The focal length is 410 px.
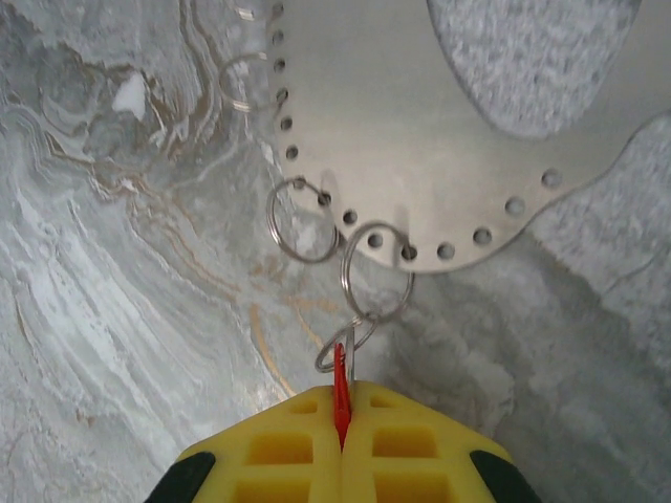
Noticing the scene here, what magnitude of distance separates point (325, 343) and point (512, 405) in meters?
0.049

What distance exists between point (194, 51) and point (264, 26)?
0.105 feet

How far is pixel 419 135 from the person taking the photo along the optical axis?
0.107 metres

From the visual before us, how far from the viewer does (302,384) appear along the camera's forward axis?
0.376 feet

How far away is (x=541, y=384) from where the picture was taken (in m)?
0.088

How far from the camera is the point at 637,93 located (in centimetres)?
8.6

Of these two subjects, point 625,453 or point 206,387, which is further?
point 206,387

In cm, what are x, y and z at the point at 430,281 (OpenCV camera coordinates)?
(2.3, 0.7, 10.2)

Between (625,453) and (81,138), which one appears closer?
(625,453)

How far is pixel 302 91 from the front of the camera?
126 millimetres

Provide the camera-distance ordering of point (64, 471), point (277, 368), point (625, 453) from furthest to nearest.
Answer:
point (64, 471) → point (277, 368) → point (625, 453)

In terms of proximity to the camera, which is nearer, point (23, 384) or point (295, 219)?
point (295, 219)

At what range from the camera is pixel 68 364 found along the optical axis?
164mm

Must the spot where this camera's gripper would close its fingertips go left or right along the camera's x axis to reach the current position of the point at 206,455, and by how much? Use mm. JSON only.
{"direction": "left", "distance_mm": 22}

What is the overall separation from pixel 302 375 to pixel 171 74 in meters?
0.122

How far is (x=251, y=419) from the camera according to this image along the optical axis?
7.5cm

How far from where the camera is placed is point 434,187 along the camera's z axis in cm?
10.4

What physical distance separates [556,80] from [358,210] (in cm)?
5.6

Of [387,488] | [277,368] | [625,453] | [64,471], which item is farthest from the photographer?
[64,471]

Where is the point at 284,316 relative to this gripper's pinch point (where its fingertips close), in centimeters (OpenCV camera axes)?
(-1.6, -1.6, 2.6)

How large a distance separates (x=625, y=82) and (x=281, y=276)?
0.096 meters

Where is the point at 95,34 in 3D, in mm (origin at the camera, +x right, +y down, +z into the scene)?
(-108, -98, 181)

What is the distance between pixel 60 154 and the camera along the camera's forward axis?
183 millimetres

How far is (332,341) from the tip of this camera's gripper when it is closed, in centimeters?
2.2

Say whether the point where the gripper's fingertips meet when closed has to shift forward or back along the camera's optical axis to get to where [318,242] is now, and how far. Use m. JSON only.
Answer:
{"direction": "forward", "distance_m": 0.024}

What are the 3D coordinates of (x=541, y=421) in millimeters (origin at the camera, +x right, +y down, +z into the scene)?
(44, 37, 88)

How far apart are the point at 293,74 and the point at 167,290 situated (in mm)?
84
